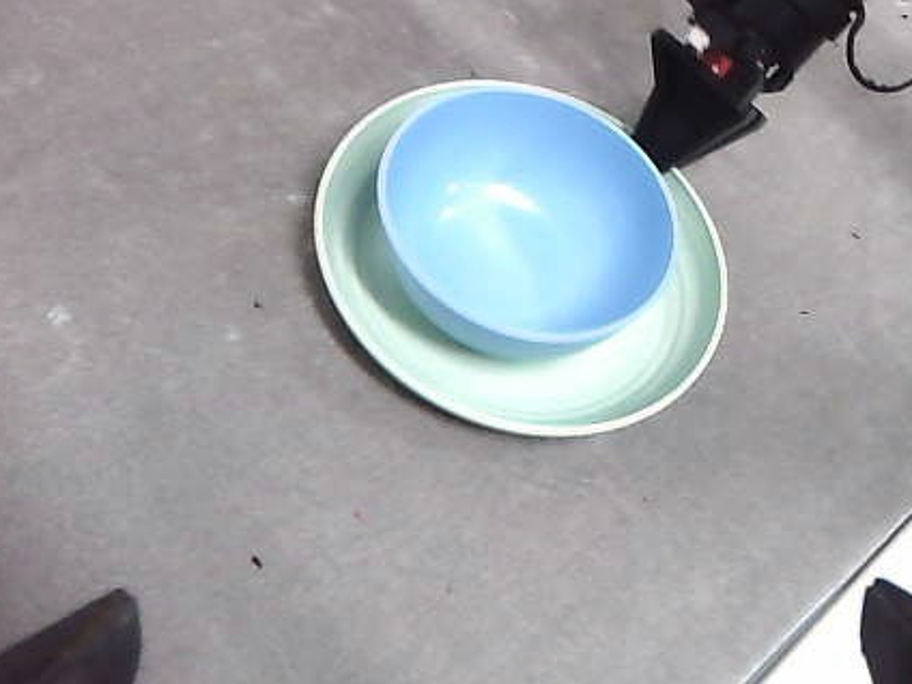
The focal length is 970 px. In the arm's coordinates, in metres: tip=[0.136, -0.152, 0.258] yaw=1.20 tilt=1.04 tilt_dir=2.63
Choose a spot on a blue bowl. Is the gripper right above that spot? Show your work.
Blue bowl: at (523, 218)
Spot straight below the gripper: below the image
Offset right in the image ≈ 0.062 m
Offset up in the image ≈ 0.319 m
Image right, in the arm's axes = (cos(yaw), sin(yaw)) = (cos(1.20), sin(1.20)) = (0.362, 0.932)
Image up, in the arm's axes = (-sin(yaw), cos(yaw)) = (-0.932, 0.362)
Move = offset right · image right + offset up · image up = 0.062 · (0.362, 0.932) + 0.319 · (-0.932, 0.362) = (-0.275, 0.173) m
Goal = tip + move = (0.136, -0.152) + (-0.275, 0.173) = (-0.139, 0.021) m
Distance to move = √((-0.275)² + 0.173²) = 0.325 m
Lined up (within 0.02 m)? 0.325 ≥ 0.02, so no
